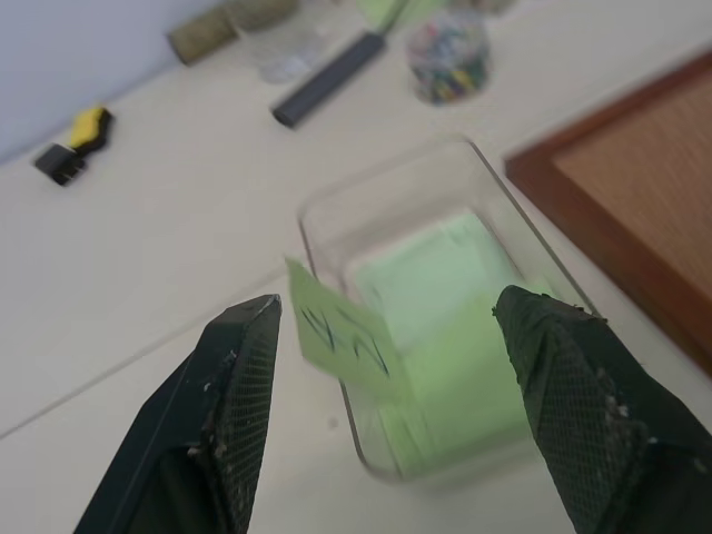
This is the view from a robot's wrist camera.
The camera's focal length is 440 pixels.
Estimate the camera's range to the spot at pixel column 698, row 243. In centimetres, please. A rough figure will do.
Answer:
21 centimetres
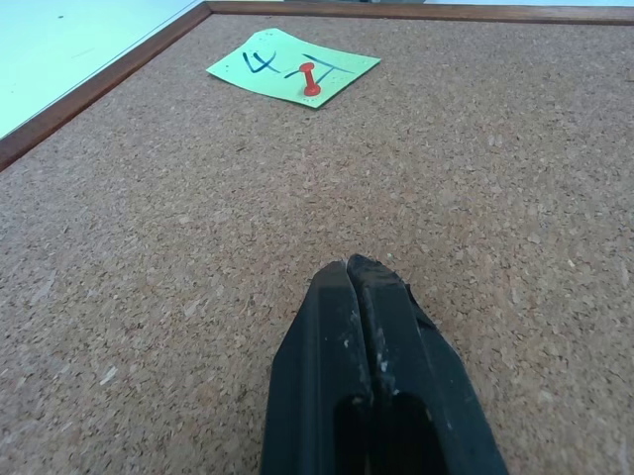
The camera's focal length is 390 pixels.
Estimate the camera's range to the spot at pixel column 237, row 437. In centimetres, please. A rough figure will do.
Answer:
9 centimetres
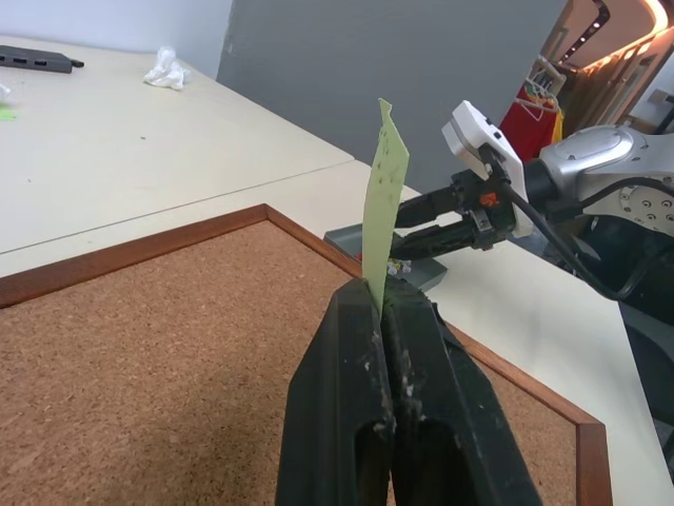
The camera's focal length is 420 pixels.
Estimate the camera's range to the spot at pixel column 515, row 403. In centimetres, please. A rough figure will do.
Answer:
25 centimetres
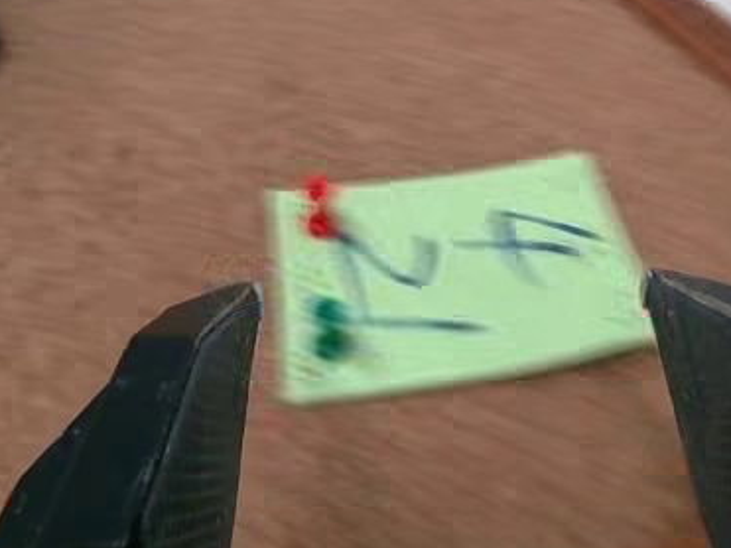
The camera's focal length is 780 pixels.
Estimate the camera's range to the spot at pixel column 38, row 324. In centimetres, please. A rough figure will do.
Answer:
16 centimetres
